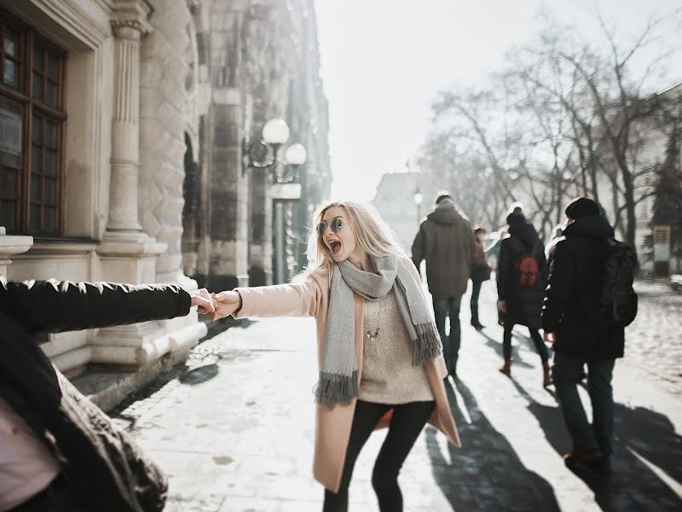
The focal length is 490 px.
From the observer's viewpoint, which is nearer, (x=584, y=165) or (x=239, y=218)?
(x=239, y=218)

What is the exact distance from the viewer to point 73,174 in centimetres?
516

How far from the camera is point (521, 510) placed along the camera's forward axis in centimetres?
299

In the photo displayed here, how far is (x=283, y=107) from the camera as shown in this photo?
18.2 metres

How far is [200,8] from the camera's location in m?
8.82

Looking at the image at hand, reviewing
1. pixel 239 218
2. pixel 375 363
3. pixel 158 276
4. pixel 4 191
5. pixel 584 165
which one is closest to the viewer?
pixel 375 363

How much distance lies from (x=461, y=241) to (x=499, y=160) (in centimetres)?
2490

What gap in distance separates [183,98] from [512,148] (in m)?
23.1

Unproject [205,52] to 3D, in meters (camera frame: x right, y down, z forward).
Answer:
(-2.83, -4.22, 10.19)

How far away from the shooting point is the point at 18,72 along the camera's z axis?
4383mm

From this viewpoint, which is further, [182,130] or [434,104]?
[434,104]

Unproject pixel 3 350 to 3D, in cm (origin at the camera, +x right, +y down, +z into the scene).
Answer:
(-83, 23, 120)

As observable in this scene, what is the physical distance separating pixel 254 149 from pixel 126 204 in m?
6.47

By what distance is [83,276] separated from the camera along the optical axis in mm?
5081

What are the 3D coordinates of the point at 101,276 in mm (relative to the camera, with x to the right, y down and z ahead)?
(-2615, 219, 5317)

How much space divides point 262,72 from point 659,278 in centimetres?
2164

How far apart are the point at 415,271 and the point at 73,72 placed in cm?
457

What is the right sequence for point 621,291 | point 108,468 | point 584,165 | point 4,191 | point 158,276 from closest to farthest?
point 108,468, point 621,291, point 4,191, point 158,276, point 584,165

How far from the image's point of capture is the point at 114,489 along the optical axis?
1.29 meters

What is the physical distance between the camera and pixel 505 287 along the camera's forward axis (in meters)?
5.77

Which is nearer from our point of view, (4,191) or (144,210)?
(4,191)

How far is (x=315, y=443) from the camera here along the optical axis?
2.20m

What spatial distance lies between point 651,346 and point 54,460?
906 cm
